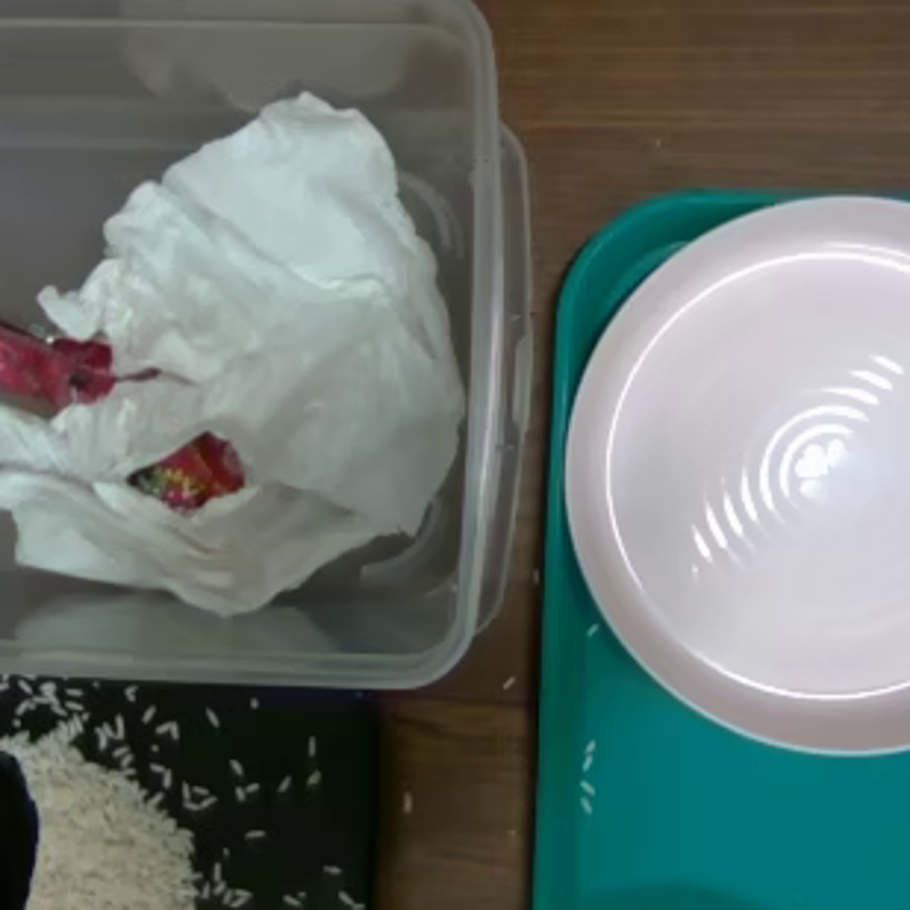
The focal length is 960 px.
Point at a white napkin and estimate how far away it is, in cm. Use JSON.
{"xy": [260, 293], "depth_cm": 32.4}
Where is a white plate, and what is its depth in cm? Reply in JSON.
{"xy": [849, 455], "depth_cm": 33.2}
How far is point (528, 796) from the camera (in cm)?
34.6
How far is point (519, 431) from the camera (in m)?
0.339
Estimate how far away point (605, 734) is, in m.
0.342
